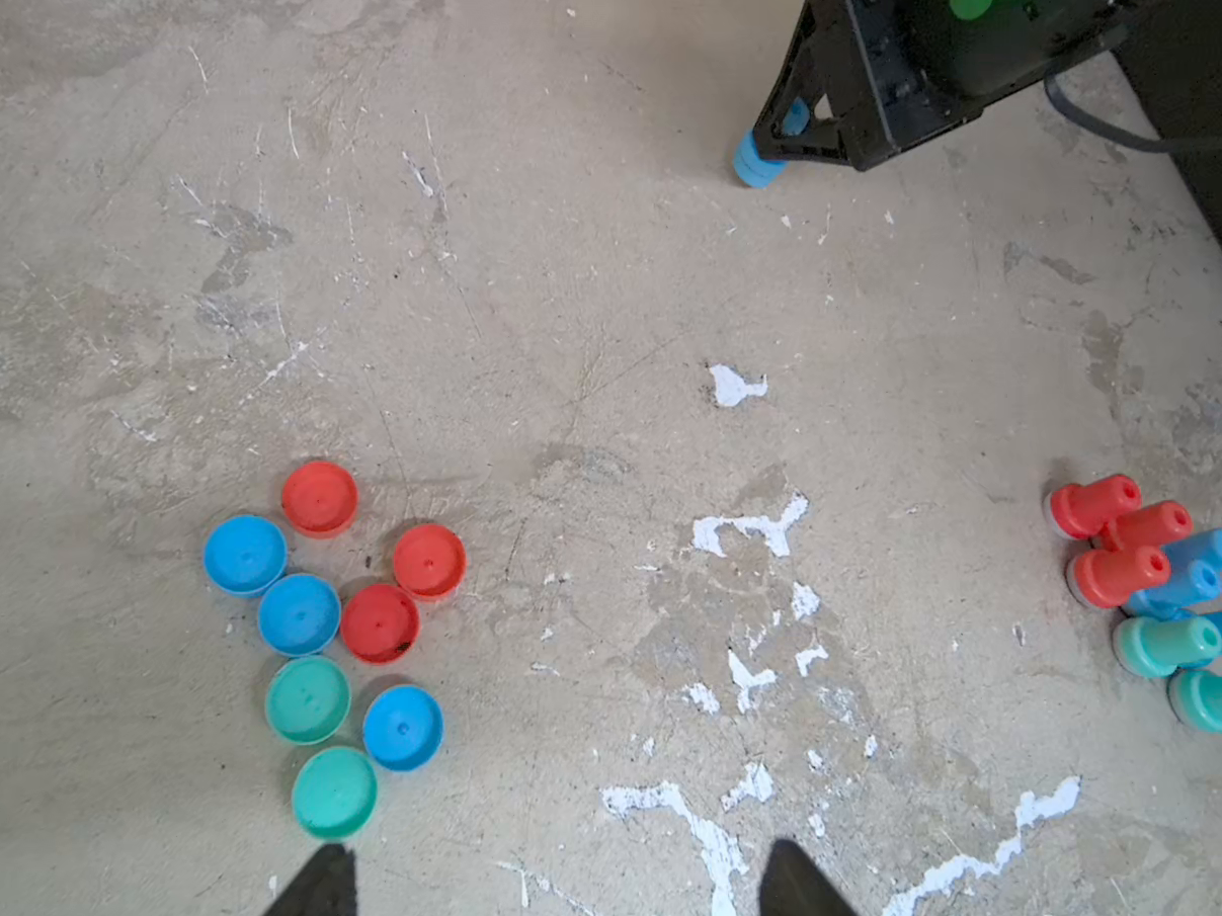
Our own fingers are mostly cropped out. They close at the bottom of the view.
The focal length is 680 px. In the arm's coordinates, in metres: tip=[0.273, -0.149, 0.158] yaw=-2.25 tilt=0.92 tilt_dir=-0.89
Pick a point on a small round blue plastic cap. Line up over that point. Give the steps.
Small round blue plastic cap: at (246, 551)
Where the gripper would land: (449, 847)
Error right in the picture ≈ -0.075 m
Error up in the picture ≈ 0.087 m
Picture right, in the arm's axes = (cos(yaw), sin(yaw)) = (cos(-2.25), sin(-2.25)) = (-0.628, -0.778)
Picture up, in the arm's axes = (-sin(yaw), cos(yaw)) = (0.778, -0.628)
Move = error right × picture right + error up × picture up = -0.075 × (-0.628, -0.778) + 0.087 × (0.778, -0.628) = (0.115, 0.004) m
New position = tip + move = (0.273, -0.149) + (0.115, 0.004) = (0.388, -0.145) m
Length of the move = √(0.115² + 0.004²) = 0.115 m
Lined up before the move (within 0.02 m)? 0.115 ≥ 0.02, so no
